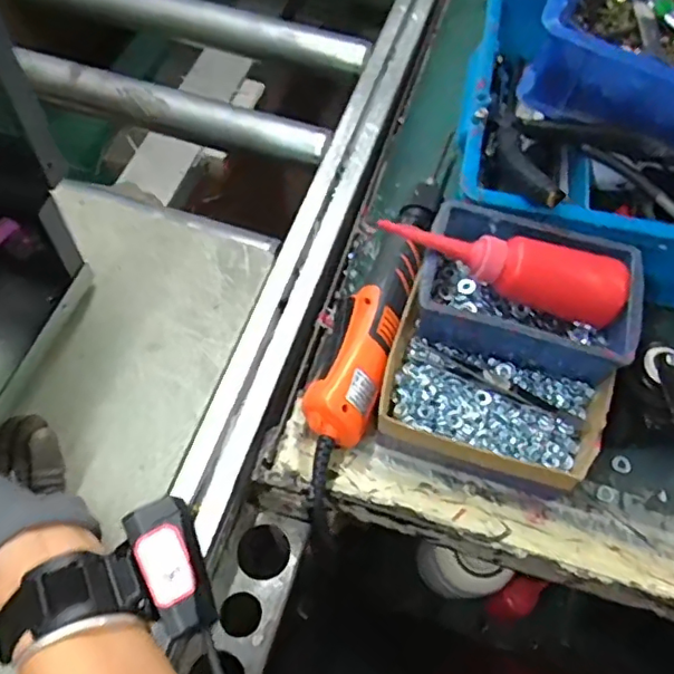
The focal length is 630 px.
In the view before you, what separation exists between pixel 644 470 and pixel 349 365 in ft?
0.728

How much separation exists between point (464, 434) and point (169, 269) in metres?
0.276

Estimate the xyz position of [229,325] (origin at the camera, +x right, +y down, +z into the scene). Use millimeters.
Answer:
(-87, -9, 502)

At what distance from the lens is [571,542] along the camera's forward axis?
411mm

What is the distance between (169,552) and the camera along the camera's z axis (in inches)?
12.84

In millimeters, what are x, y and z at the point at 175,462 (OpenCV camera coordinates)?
(-114, 89, 442)

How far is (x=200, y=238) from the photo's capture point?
542mm

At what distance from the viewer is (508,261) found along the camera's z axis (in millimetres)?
419

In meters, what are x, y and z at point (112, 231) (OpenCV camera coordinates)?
(-0.195, -0.091, 0.542)

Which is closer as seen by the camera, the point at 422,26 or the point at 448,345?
the point at 448,345

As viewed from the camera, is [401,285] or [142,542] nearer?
[142,542]

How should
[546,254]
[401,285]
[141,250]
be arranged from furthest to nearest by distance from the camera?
1. [141,250]
2. [401,285]
3. [546,254]

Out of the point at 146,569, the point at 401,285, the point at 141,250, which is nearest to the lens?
the point at 146,569

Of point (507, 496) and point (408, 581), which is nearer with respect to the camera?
point (507, 496)

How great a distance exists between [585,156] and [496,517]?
0.299 m

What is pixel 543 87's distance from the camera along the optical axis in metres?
0.506

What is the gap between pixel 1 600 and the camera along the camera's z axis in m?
0.310

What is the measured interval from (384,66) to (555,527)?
1.650 feet

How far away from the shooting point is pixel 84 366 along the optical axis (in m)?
0.471

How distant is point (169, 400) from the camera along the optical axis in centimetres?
46.6

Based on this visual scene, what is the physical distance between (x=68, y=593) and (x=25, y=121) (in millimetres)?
268

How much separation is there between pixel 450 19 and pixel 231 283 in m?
0.396

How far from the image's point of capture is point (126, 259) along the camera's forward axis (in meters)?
0.525
